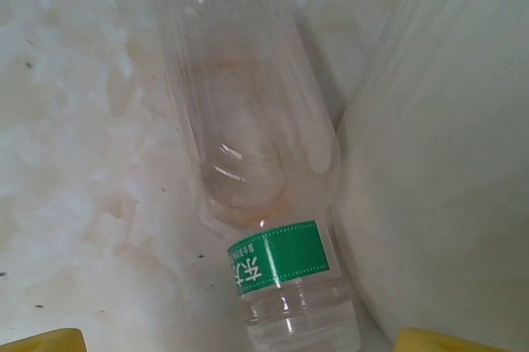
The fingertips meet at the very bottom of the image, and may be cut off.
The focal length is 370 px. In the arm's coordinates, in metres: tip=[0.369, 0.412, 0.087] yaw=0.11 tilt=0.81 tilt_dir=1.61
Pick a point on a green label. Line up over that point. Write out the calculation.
Green label: pixel (277, 256)
Where the gripper would land: (228, 346)
Offset right in the picture ≈ 0.014 m
Offset up in the picture ≈ 0.030 m
Picture right, in the arm's axes = (cos(yaw), sin(yaw)) = (cos(0.11), sin(0.11)) = (0.994, 0.110)
Picture up, in the arm's axes = (-sin(yaw), cos(yaw)) = (-0.110, 0.994)
Move = offset right × picture right + offset up × picture up = 0.014 × (0.994, 0.110) + 0.030 × (-0.110, 0.994) = (0.011, 0.031) m
Goal = tip + move = (0.369, 0.412) + (0.011, 0.031) = (0.380, 0.443) m
Length of the move = √(0.011² + 0.031²) = 0.033 m
Lined up before the move (within 0.02 m)? 0.033 ≥ 0.02, so no
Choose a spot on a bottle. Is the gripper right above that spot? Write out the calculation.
Bottle: pixel (262, 144)
Where the gripper would land: (228, 346)
Offset right in the picture ≈ 0.017 m
Offset up in the picture ≈ 0.099 m
Picture right, in the arm's axes = (cos(yaw), sin(yaw)) = (cos(0.11), sin(0.11)) = (0.994, 0.110)
Picture up, in the arm's axes = (-sin(yaw), cos(yaw)) = (-0.110, 0.994)
Move = offset right × picture right + offset up × picture up = 0.017 × (0.994, 0.110) + 0.099 × (-0.110, 0.994) = (0.006, 0.100) m
Goal = tip + move = (0.369, 0.412) + (0.006, 0.100) = (0.375, 0.512) m
Length of the move = √(0.006² + 0.100²) = 0.100 m
Lined up (within 0.02 m)? 0.100 ≥ 0.02, so no
